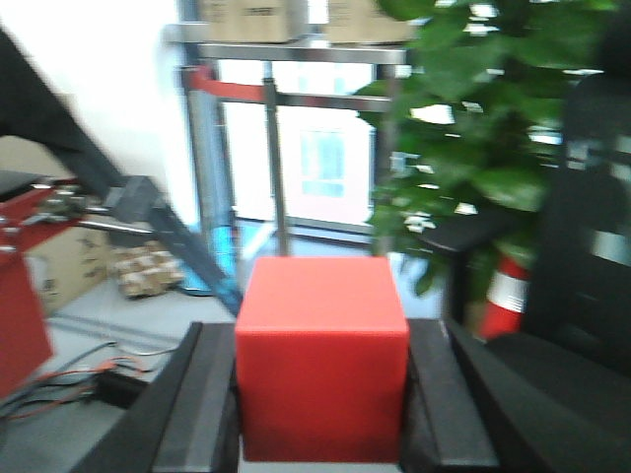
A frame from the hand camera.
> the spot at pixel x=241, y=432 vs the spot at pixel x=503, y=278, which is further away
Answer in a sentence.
Between the spot at pixel x=503, y=278 and the spot at pixel x=241, y=432, the one that lies farther from the camera is the spot at pixel x=503, y=278.
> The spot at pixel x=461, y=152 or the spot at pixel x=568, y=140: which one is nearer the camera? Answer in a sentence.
Between the spot at pixel x=461, y=152 and the spot at pixel x=568, y=140, the one that comes first in depth is the spot at pixel x=568, y=140.
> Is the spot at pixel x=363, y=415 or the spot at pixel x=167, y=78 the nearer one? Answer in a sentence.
Weighing the spot at pixel x=363, y=415 against the spot at pixel x=167, y=78 for camera distance, the nearer is the spot at pixel x=363, y=415.
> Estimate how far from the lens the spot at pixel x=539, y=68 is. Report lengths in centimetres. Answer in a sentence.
The distance from the camera to the spot at pixel x=539, y=68 comes out to 110.3 cm.
